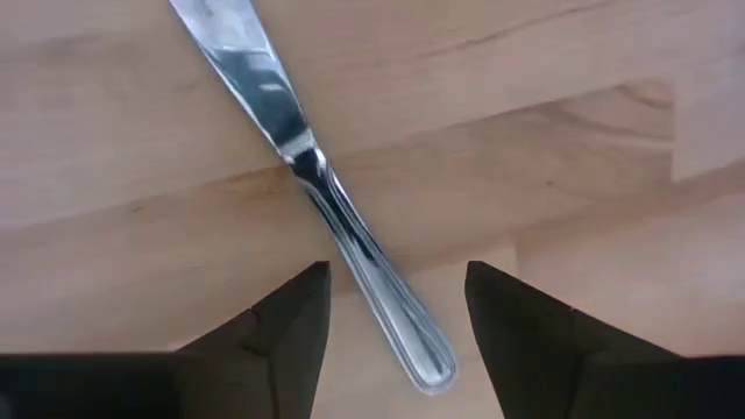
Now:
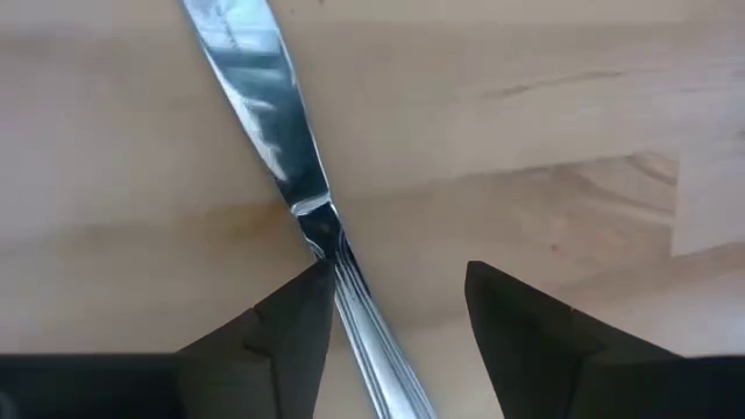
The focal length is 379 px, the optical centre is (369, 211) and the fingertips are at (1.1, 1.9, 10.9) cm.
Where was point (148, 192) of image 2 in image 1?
[169, 170]
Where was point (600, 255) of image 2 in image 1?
[595, 186]
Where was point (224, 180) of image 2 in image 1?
[230, 152]
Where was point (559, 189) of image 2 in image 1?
[548, 127]
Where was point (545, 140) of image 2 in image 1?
[529, 81]
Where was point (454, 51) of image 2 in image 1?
[429, 8]
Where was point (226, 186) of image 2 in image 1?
[233, 157]
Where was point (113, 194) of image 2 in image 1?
[141, 174]
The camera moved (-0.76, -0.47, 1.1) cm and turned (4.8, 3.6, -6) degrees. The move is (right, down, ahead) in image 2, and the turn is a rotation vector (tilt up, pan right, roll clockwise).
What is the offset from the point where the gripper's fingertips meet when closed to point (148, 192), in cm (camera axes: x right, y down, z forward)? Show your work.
Same point in image 1: (169, 170)
Lens distortion: small
Without the rotation = (169, 170) rotated by (-4.8, -3.6, 6) degrees = (143, 178)
Shift in y = 178 - 192 = -14 px
Pixels from centre = 178 - 211 = -33 px
Depth = (focal length × move down - pixels from centre × move ahead) / shift = (379 × (-0.47) - (-33) × 1.1) / (-14) = (-178.13 - (-36.3)) / (-14) = -141.83 / (-14) = 10.1 cm
Right of the camera = (x - centre x) × depth / focal length = (148 - 369) × 10.1 / 379 = -5.9 cm
Down from the camera = (y - centre y) × depth / focal length = (192 - 211) × 10.1 / 379 = -0.5 cm
Offset = (right, down, depth) - fingertips = (-5.9, -0.5, 10.1) - (1.1, 1.9, 10.9) = (-7.0, -2.4, -0.8) cm
Between the fingers? no
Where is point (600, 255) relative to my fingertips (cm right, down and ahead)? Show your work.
Same point in image 1: (595, 186)
Lens distortion: small
Without the rotation = (595, 186) rotated by (-4.8, -3.6, 6) degrees = (564, 240)
Shift in x = 564 - 600 = -36 px
Pixels from centre = 564 - 369 = 195 px
Depth = (focal length × move right - pixels from centre × move ahead) / shift = (379 × (-0.76) - 195 × 1.1) / (-36) = (-288.04 - 214.5) / (-36) = -502.54 / (-36) = 14.0 cm
Right of the camera = (x - centre x) × depth / focal length = (600 - 369) × 14.0 / 379 = 8.5 cm
Down from the camera = (y - centre y) × depth / focal length = (255 - 211) × 14.0 / 379 = 1.6 cm
Offset = (right, down, depth) - fingertips = (8.5, 1.6, 14.0) - (1.1, 1.9, 10.9) = (7.4, -0.3, 3.1) cm
Between the fingers? no
